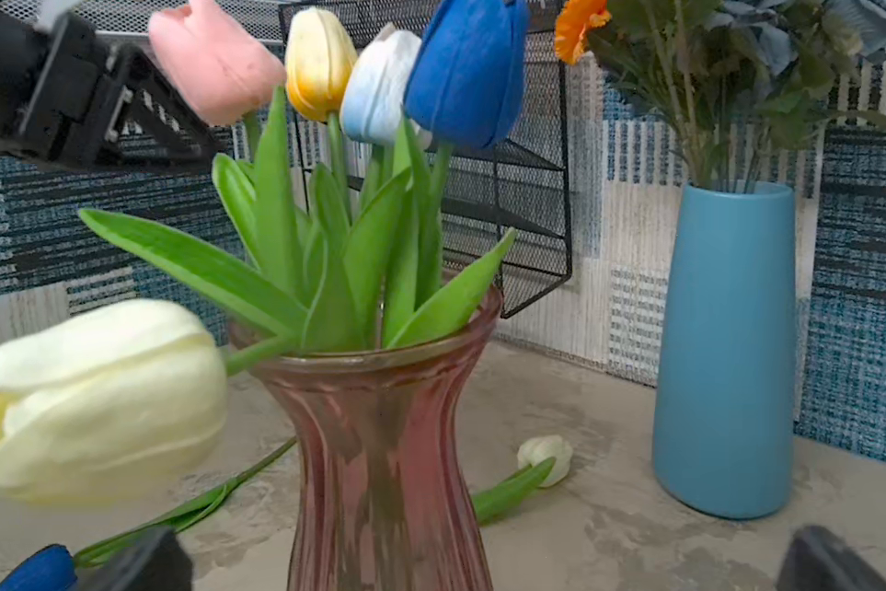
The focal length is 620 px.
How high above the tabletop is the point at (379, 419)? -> It's 19.5 centimetres up.
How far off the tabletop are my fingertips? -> I'd estimate 22.6 centimetres.
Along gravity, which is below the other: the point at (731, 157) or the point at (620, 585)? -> The point at (620, 585) is lower.
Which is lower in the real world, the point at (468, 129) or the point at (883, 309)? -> It's the point at (883, 309).
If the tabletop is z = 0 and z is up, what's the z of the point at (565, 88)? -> It's 28.0 centimetres up.
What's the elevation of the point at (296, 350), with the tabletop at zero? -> It's 21.7 centimetres up.
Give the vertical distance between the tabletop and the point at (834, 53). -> Its height is 30.1 centimetres.
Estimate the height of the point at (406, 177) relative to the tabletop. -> It's 26.5 centimetres up.
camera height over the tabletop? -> It's 29.4 centimetres up.
